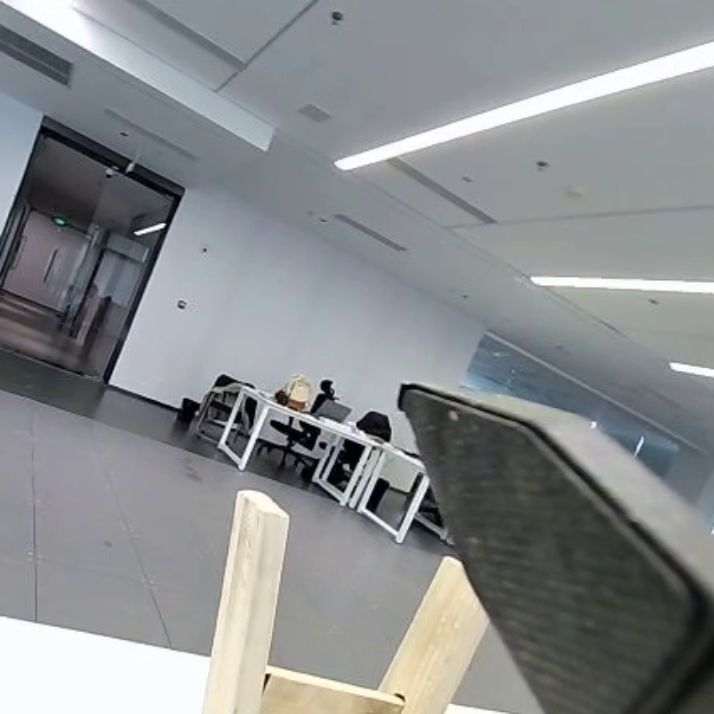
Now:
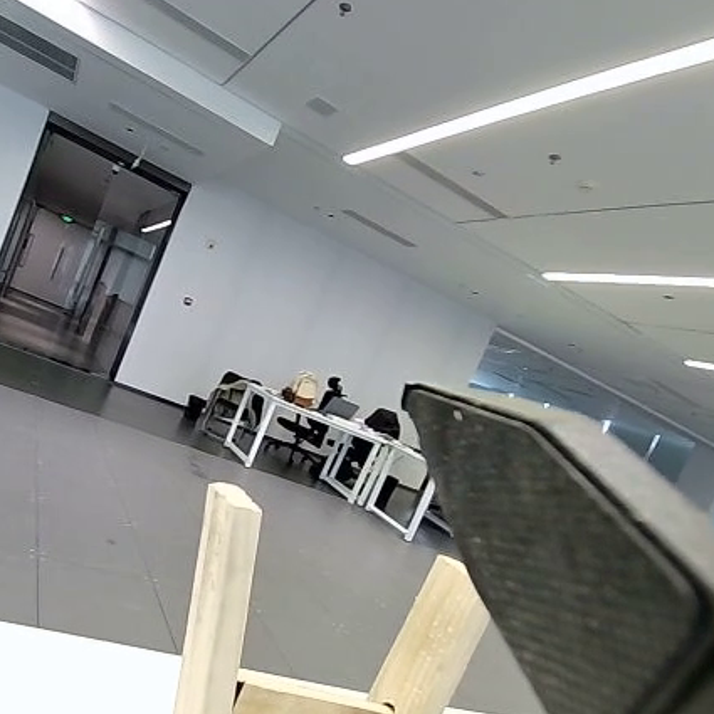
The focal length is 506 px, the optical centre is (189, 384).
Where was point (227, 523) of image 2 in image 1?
[258, 527]
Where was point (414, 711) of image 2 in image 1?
[423, 701]
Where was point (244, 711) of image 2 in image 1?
[270, 701]
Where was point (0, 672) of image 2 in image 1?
[29, 670]
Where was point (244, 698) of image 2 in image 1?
[270, 688]
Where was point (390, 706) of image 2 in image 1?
[401, 697]
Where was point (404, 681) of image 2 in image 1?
[413, 673]
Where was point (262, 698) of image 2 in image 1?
[287, 688]
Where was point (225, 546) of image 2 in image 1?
[255, 549]
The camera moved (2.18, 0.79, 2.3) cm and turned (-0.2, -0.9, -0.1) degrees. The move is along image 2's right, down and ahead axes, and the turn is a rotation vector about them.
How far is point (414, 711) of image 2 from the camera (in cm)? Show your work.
In image 1: (423, 701)
Lens distortion: small
Without the rotation = (423, 701) rotated by (0.2, 0.9, 0.1) degrees = (432, 701)
Shift in x = 432 - 414 = 18 px
Pixels from centre = 432 - 189 = 243 px
Depth = (focal length * move right - pixels from centre * move ahead) / shift = (506 * 2.18 - 243 * 2.3) / 18 = (1103.08 - 558.9) / 18 = 544.18 / 18 = 30.2 cm
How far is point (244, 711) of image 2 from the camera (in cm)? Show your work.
In image 1: (270, 701)
Lens distortion: small
Without the rotation = (270, 701) rotated by (0.2, 0.9, 0.1) degrees = (277, 700)
Shift in x = 277 - 244 = 33 px
Pixels from centre = 277 - 189 = 88 px
Depth = (focal length * move right - pixels from centre * move ahead) / shift = (506 * 2.18 - 88 * 2.3) / 33 = (1103.08 - 202.4) / 33 = 900.68 / 33 = 27.3 cm
